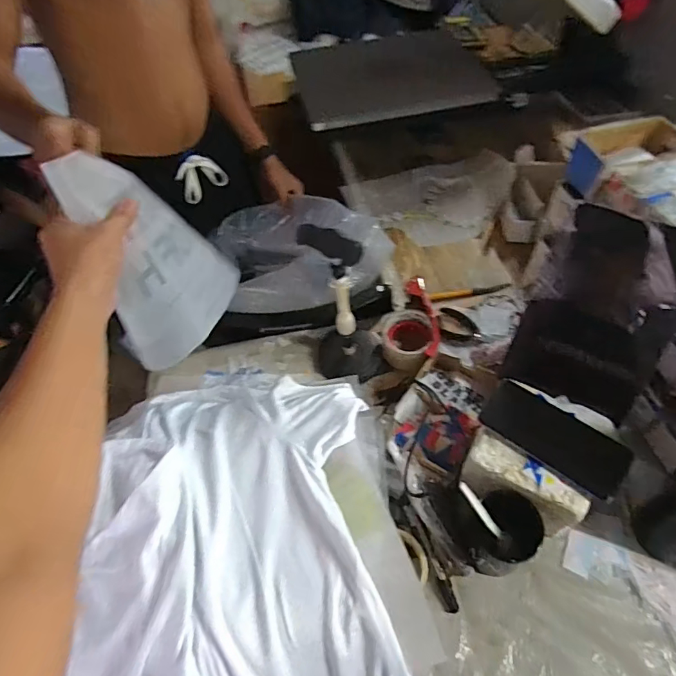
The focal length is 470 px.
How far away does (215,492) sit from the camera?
1.446ft

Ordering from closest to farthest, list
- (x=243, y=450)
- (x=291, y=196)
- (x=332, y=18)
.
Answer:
(x=243, y=450)
(x=291, y=196)
(x=332, y=18)

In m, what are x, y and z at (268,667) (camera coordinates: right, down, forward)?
(-0.055, 0.264, 0.372)

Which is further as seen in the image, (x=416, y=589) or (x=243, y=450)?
(x=416, y=589)

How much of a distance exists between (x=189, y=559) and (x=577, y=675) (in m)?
0.469

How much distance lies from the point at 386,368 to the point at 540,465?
0.300 metres

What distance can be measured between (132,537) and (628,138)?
0.911 metres

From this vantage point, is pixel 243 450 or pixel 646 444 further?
pixel 646 444

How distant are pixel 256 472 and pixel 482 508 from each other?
27.8 centimetres

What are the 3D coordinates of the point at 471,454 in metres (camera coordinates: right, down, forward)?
(0.169, 0.148, 0.588)

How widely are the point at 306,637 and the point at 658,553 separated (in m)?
0.489

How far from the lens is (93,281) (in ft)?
1.382

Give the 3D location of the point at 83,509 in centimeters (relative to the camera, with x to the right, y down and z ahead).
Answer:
(-17.4, 11.7, 31.9)

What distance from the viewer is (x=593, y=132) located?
0.768 meters

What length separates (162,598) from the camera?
380 mm

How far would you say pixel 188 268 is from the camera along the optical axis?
0.579m

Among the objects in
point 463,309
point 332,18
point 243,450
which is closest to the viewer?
point 243,450

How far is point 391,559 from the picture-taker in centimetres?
59.6

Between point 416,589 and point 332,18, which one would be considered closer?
point 416,589

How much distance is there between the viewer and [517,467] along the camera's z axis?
0.564m

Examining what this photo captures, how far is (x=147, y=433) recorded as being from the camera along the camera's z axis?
50.0 centimetres

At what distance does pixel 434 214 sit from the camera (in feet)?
3.443

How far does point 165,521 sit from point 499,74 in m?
1.376
